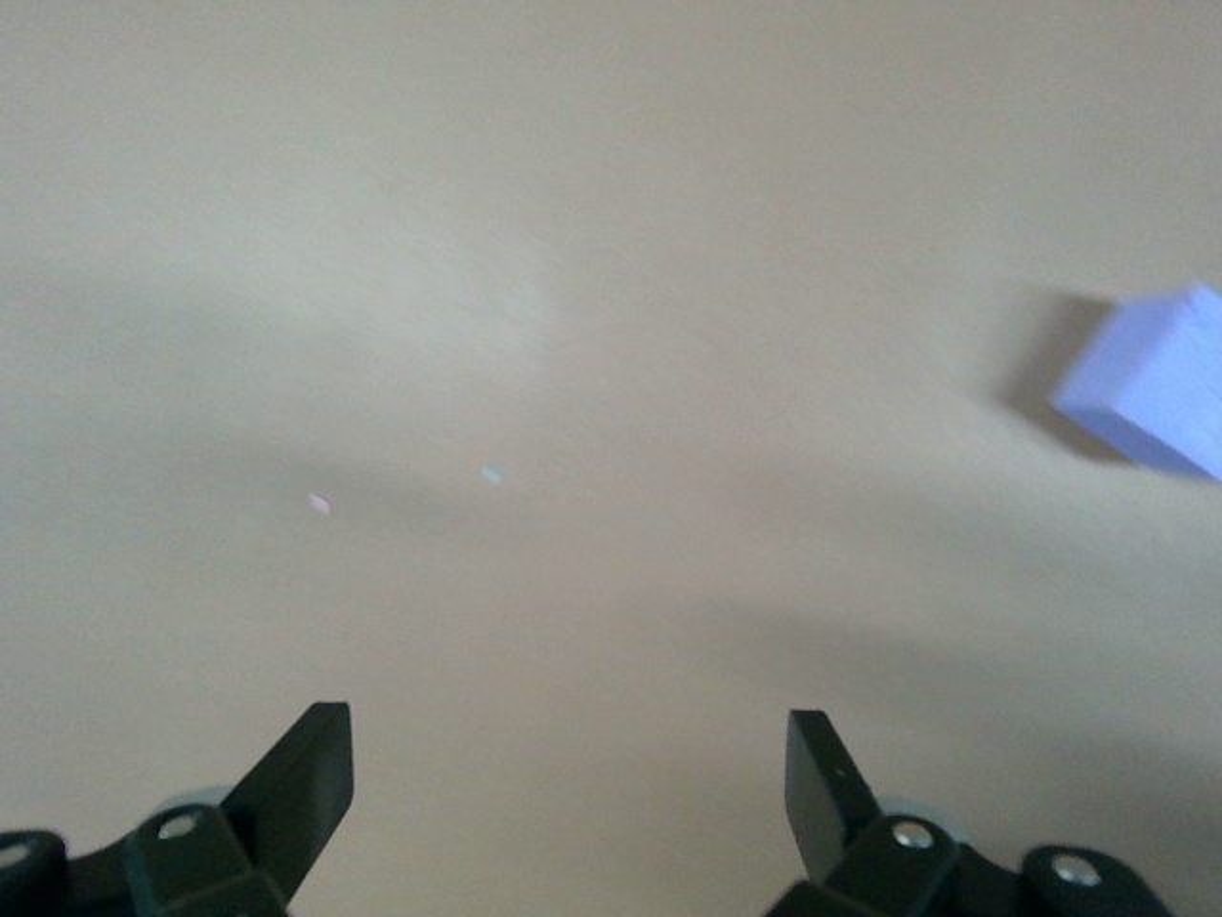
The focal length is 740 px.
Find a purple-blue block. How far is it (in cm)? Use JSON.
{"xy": [1142, 386], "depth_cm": 31.4}
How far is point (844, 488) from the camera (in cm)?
38.8
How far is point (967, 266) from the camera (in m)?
0.372
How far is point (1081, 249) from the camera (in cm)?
36.6
